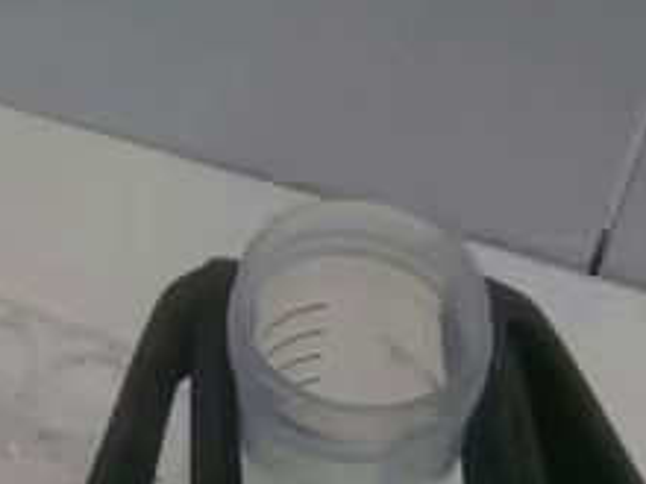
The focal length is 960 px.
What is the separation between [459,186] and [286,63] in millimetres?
93

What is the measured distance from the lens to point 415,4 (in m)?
0.388

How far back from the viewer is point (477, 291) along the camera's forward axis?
11.2 cm

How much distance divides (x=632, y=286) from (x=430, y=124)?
0.114 metres

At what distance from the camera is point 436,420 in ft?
0.343

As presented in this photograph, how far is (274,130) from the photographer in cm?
45.1

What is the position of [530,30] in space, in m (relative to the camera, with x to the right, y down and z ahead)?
(0.077, -0.079, 0.376)

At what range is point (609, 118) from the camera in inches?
15.19

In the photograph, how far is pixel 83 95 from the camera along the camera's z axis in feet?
1.581

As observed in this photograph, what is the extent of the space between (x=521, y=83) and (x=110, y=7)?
189 mm

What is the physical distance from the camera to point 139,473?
0.091 meters

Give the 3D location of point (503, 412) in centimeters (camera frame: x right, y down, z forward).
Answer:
(1.9, 1.8, 9.9)

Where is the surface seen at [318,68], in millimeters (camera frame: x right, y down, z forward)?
(-3, -74, 423)

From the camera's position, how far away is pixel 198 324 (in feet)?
0.372

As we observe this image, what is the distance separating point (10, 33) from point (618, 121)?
290 mm

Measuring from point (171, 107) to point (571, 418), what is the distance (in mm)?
390

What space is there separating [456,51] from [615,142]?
72 mm

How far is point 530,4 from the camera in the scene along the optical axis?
1.215 feet
